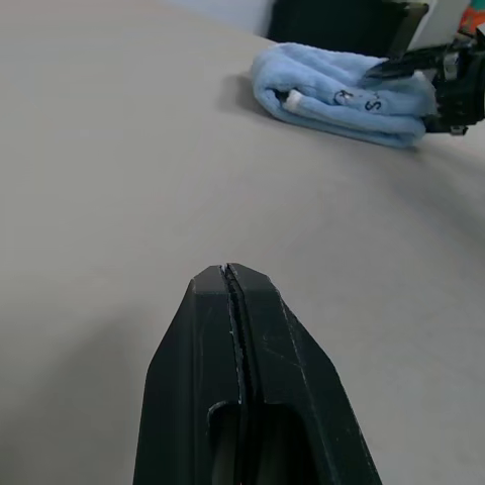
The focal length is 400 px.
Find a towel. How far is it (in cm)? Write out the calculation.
Position in the image: (329, 90)
Endpoints: (332, 132), (351, 53)
Size in pixels = √((351 − 332)² + (132 − 53)²) = 81 px
Physical size ≈ 7.8 cm
Depth = focal length × physical size / size in pixels = 400 × 7.8 / 81 = 38.5 cm
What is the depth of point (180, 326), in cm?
7.2
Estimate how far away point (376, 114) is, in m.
0.367
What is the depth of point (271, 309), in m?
0.072
